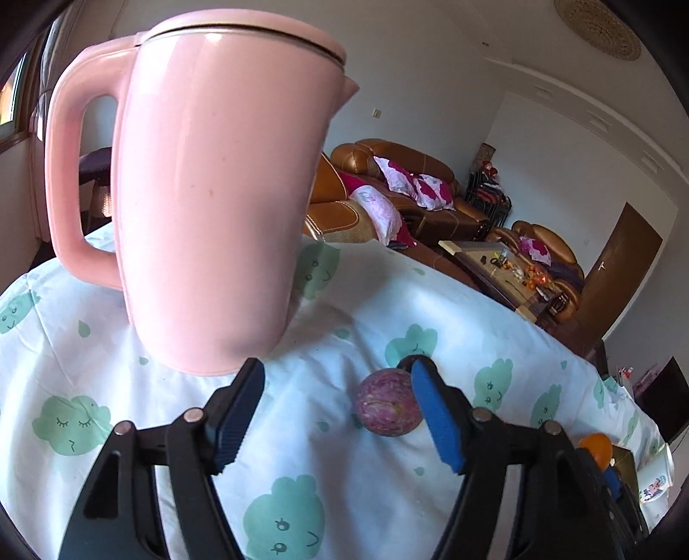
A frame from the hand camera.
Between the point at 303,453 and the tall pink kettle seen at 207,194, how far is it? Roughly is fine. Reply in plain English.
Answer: Approximately 153 millimetres.
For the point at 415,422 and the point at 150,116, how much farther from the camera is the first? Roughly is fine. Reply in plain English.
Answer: Close to 78 millimetres.
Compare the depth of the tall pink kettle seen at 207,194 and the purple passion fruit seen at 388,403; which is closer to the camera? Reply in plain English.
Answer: The tall pink kettle, it seems.
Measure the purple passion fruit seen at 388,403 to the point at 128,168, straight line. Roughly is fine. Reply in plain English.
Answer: Estimated: 195 millimetres.
